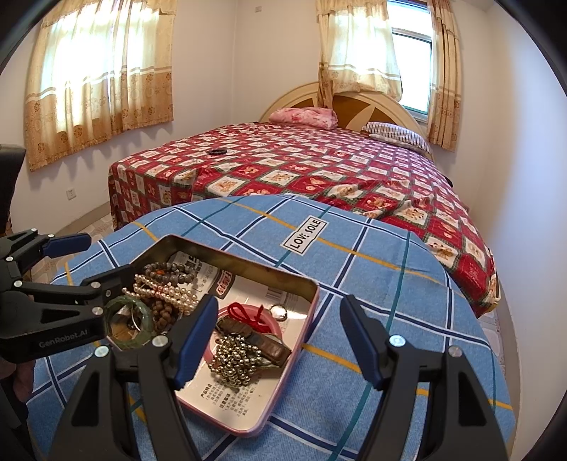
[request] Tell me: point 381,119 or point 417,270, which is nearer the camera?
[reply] Point 417,270.
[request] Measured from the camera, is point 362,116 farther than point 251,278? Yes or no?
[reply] Yes.
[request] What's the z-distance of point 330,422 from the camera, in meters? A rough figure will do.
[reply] ~0.12 metres.
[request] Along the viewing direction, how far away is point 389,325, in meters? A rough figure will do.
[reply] ~0.20 metres.
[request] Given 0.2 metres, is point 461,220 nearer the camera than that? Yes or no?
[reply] No.
